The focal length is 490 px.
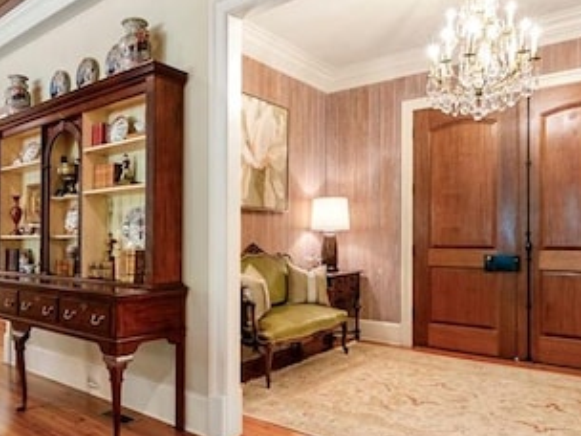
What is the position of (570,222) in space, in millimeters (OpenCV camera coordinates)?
(2273, 56, 4567)

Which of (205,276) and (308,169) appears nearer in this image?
(205,276)

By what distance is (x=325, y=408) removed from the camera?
3137 mm

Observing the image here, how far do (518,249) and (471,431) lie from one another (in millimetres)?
2282

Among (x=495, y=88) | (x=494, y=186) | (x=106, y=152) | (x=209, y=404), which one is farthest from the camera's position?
(x=494, y=186)

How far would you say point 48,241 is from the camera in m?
3.25

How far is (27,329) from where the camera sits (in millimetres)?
2866

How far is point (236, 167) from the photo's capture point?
267 centimetres

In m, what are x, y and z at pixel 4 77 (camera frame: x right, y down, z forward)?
(-2.55, -1.25, 4.10)

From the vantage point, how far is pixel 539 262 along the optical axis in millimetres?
4651

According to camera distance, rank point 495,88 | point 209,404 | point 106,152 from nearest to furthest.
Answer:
point 209,404 < point 106,152 < point 495,88

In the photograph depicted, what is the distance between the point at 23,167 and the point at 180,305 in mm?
1943

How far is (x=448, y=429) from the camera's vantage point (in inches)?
114

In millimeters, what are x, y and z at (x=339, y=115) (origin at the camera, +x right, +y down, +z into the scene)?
(481, -1115, 5664)

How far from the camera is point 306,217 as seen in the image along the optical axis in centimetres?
529

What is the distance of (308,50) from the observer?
197 inches

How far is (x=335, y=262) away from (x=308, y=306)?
1.14 meters

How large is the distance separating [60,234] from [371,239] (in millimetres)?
3262

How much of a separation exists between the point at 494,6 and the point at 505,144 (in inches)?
57.6

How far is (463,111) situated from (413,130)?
115 cm

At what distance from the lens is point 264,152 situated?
4603mm

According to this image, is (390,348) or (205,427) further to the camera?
(390,348)

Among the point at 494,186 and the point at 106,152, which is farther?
the point at 494,186
